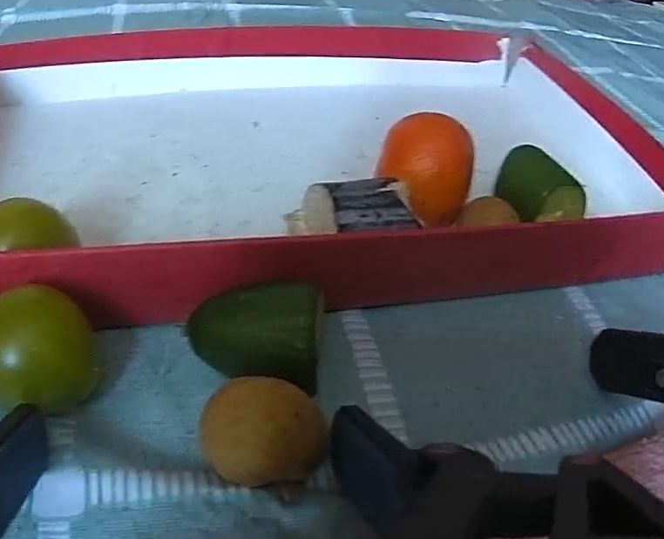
(1) Which is at a greater distance from the camera, the spot at (603,430) or the spot at (529,20)?
Solution: the spot at (529,20)
(2) which one is more distant the spot at (260,165) or the spot at (278,37)
Solution: the spot at (278,37)
(3) When you look at this photo, can you tell me which of the two, the spot at (166,40) or the spot at (297,3), is positioned farther away from the camera that took it?
Solution: the spot at (297,3)
(4) Determine the distance from the spot at (529,20) to the spot at (260,165). Report lengths in centimeters.
Solution: 39.7 centimeters
(5) What's the range from the camera to the spot at (266,70) in centimeters?
Solution: 32.6 centimeters
